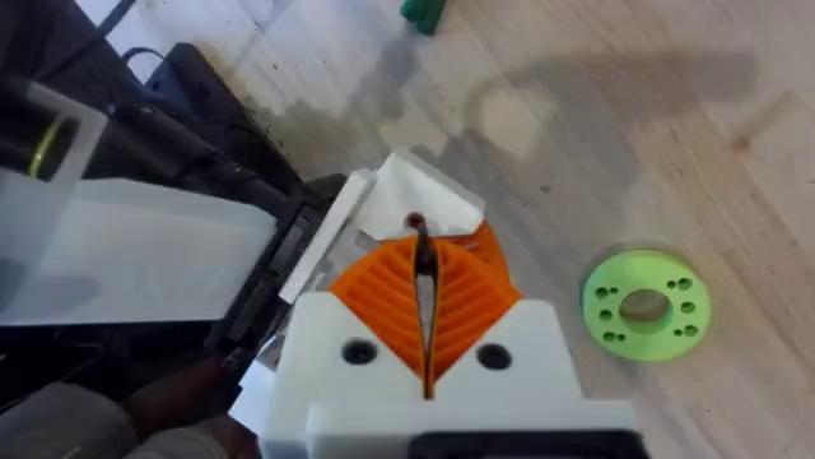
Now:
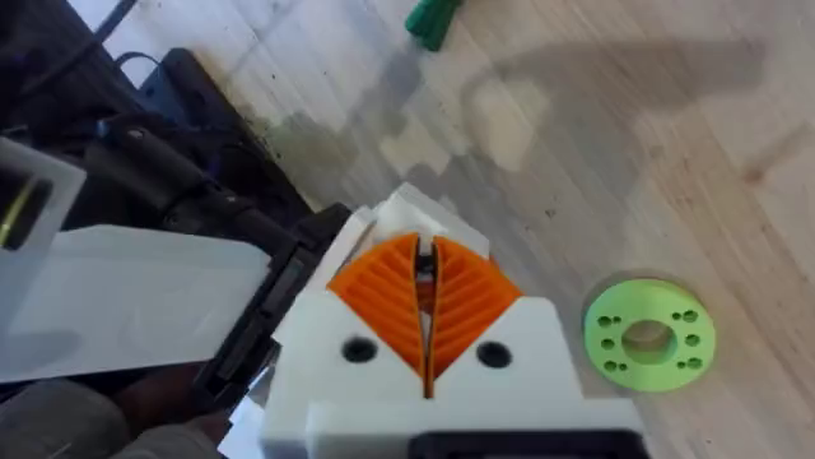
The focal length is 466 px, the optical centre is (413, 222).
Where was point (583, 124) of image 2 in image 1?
[575, 101]
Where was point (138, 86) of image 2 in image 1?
[144, 81]
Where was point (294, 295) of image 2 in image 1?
[299, 255]
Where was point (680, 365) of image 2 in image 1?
[677, 333]
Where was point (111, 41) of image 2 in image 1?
[115, 35]
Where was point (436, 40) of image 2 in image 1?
[429, 24]
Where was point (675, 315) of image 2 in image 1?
[670, 284]
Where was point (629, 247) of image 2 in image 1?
[623, 220]
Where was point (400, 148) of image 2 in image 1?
[399, 132]
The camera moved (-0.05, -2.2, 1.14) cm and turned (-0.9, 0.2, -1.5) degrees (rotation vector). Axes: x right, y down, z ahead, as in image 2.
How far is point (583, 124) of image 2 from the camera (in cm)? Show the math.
Match in image 1: (575, 101)
Lens distortion: small
With the camera's turn undone = (575, 101) rotated by (0.9, -0.2, 1.5) degrees = (577, 98)
Parallax in y = 98 − 124 = -26 px
Pixels from centre = 98 − 222 = -124 px
Depth = (focal length × move down − pixels from centre × move ahead) / parallax = (466 × (-2.2) − (-124) × 1.14) / (-26) = (-1025.2 − (-141.36)) / (-26) = -883.84 / (-26) = 34.0 cm
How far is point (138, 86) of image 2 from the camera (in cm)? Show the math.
Match in image 1: (144, 81)
Lens distortion: small
With the camera's turn undone = (144, 81) rotated by (0.9, -0.2, 1.5) degrees = (144, 66)
Parallax in y = 66 − 86 = -20 px
Pixels from centre = 66 − 222 = -156 px
Depth = (focal length × move down − pixels from centre × move ahead) / parallax = (466 × (-2.2) − (-156) × 1.14) / (-20) = (-1025.2 − (-177.84)) / (-20) = -847.36 / (-20) = 42.4 cm
